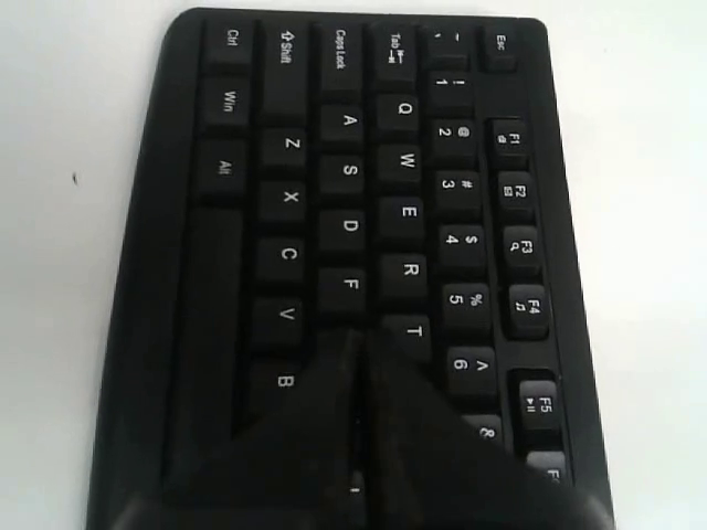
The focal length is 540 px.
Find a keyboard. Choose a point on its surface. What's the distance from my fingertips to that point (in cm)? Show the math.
Where the fingertips would meet: pixel (360, 395), depth ≈ 12.0 cm
Keyboard: pixel (347, 170), depth ≈ 17.7 cm
Ahead = object depth − fingertip depth = 17.7 − 12.0 = 5.7 cm
Right of the fingertips ≈ -0.3 cm
Down from the fingertips ≈ -5.7 cm
Distance = √(ahead² + right² + down²) = √(5.7² + (-0.3)² + (-5.7)²) = 8.1 cm
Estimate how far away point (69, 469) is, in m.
0.16
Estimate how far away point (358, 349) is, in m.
0.10
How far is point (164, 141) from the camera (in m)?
0.18
